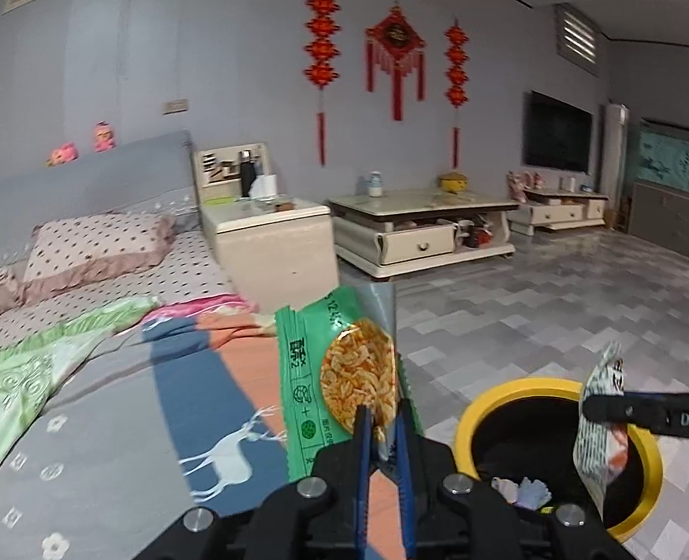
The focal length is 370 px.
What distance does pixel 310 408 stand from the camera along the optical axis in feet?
0.433

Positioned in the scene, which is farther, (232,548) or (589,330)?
(589,330)

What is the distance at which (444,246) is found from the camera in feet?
7.765

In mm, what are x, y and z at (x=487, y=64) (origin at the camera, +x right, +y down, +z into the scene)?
(1270, -2096, 2839)

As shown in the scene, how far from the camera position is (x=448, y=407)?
46.24 inches

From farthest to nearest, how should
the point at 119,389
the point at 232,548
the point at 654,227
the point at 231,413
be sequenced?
1. the point at 654,227
2. the point at 119,389
3. the point at 231,413
4. the point at 232,548

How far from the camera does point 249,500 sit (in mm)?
336

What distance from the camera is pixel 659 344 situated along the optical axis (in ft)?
4.581

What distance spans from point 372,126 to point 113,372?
2487 mm

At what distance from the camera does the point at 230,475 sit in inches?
14.61

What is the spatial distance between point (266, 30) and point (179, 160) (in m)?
1.085

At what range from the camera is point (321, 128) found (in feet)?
8.001

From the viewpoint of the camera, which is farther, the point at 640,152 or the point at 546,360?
the point at 640,152

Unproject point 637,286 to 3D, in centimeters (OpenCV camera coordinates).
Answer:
(223.2, -2.8, 214.8)

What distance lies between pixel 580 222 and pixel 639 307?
2.247 m

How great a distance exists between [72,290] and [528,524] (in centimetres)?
174.4

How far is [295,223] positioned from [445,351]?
820mm

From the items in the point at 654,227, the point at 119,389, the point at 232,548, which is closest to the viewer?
the point at 232,548

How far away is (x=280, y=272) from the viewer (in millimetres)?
1378

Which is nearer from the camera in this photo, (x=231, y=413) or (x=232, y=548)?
(x=232, y=548)

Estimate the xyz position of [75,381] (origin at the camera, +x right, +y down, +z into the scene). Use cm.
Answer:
(-56.0, 18.2, 57.8)

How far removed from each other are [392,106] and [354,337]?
2.853 metres

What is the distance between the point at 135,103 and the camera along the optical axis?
181.7cm
